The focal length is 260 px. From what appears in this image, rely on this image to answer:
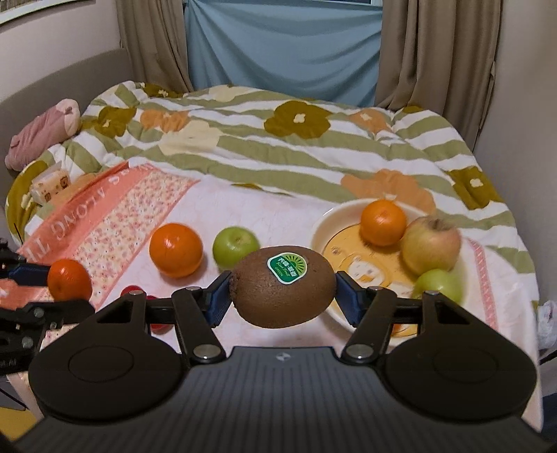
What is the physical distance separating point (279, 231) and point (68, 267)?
9.75 inches

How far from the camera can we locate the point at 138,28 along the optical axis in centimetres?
108.7

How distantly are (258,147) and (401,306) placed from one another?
2.592ft

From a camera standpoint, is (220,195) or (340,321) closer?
(340,321)

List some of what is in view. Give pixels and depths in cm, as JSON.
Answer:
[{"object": "kiwi", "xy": [283, 286], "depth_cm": 11.7}]

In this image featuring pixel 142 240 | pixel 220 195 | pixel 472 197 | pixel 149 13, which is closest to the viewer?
pixel 142 240

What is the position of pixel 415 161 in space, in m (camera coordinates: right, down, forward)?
(0.434, -0.174, 0.751)

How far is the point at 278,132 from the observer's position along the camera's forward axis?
2.968 ft

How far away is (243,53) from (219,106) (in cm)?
49.0

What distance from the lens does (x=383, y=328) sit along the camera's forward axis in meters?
0.068

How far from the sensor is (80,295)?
0.423 ft

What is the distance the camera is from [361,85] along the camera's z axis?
4.263ft

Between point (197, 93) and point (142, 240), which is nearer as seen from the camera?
point (142, 240)

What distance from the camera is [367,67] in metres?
1.218

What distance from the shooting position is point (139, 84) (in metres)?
1.159

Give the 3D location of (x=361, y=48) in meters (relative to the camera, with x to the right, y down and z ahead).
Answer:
(0.436, -0.911, 1.159)

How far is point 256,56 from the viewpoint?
1.312m

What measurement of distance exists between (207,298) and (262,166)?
69.9 cm
